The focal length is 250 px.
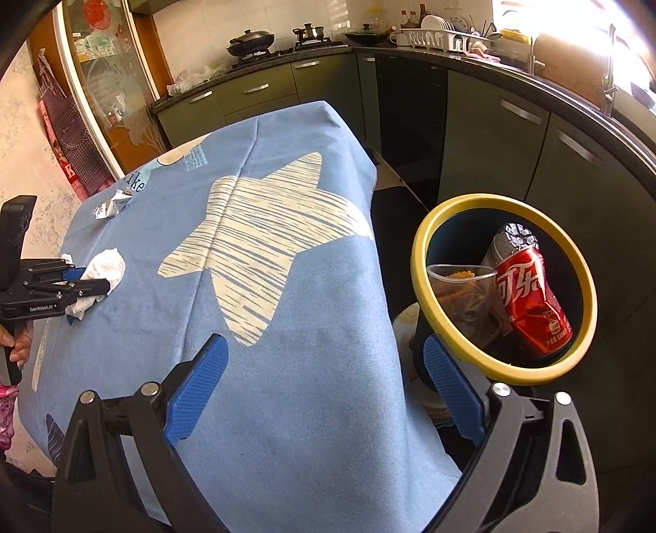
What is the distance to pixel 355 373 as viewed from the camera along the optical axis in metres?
0.13

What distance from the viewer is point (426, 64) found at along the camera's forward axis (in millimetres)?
609

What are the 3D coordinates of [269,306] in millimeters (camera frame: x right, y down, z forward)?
(-37, 25, 165)

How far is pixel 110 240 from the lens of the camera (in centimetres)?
27.2

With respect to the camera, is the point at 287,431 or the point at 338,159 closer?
the point at 287,431

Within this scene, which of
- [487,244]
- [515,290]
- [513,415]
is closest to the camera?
[513,415]

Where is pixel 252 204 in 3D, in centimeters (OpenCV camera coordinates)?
(-7.3, -6.4, 24.1)

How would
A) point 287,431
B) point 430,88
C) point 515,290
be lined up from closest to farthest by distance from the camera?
point 287,431 < point 515,290 < point 430,88

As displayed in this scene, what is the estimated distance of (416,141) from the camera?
3.102 ft

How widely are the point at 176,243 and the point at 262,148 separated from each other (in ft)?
0.61

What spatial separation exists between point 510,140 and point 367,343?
653 millimetres

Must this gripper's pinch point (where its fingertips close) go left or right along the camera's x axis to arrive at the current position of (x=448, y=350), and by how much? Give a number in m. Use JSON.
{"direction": "right", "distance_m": 0.050}

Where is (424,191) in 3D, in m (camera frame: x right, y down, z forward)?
(0.456, -0.354, 1.064)

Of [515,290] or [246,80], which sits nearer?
[515,290]

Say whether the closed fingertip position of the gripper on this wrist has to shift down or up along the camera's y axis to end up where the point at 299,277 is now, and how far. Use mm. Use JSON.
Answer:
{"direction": "up", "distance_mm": 30}

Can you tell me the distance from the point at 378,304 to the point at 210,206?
0.21 meters

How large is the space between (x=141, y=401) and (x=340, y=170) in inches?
10.15

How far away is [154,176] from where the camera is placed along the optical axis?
35.5cm

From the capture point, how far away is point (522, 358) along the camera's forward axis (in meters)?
0.18

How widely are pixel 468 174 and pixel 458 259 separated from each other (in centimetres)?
56.8

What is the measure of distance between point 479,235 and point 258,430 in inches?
12.69

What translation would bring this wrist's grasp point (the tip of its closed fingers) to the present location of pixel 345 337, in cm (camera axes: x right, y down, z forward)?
(1.0, 0.4, 1.4)

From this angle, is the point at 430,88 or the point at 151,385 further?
the point at 430,88

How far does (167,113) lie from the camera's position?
1084 mm

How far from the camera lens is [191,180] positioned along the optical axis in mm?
313

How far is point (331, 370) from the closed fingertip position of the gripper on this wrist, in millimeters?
21

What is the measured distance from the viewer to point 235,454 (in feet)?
0.35
